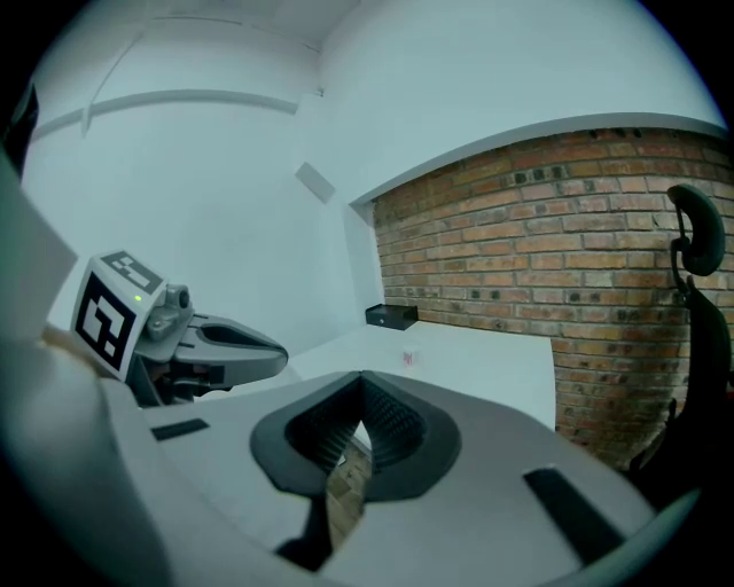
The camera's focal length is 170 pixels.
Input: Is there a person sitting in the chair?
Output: No, it's empty.
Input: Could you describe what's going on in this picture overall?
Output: A gripper with dark, textured fingertips points toward a white table in a room with white walls and an exposed brick section. Another gripper-like device with black-and-white square markers is on the left, and part of a black chair is on the right. A dark box and a small clear item with reddish markings sit on the table.
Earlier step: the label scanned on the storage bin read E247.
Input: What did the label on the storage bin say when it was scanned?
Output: E247
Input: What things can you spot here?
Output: Grippers, white table, dark box, small clear item, black chair, brick wall
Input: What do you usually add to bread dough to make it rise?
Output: Yeast
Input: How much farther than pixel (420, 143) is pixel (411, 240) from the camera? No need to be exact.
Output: 30 centimetres
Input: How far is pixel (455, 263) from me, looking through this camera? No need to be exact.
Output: 66 centimetres
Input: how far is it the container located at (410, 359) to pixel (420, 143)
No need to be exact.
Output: 74 centimetres
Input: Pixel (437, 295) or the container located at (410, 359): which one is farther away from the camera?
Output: pixel (437, 295)
